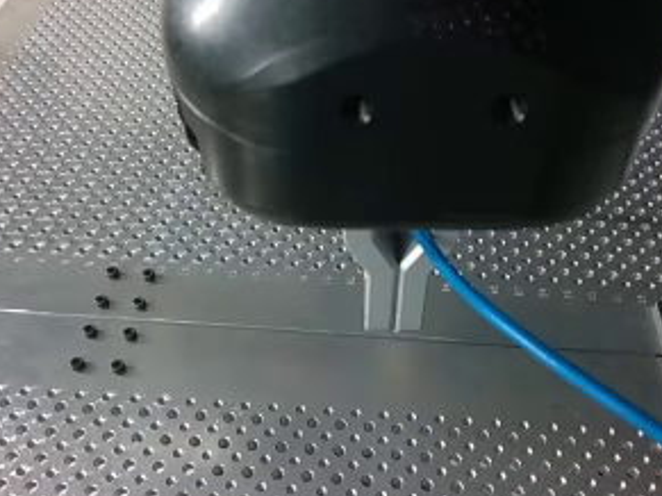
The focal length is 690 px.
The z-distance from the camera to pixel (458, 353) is 20.7 inches.
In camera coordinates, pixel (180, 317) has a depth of 21.6 inches.
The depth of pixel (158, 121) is 28.3 inches.
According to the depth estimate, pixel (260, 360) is 20.5 inches from the camera.
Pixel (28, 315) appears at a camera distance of 21.6 inches.
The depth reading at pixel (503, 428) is 19.0 inches.
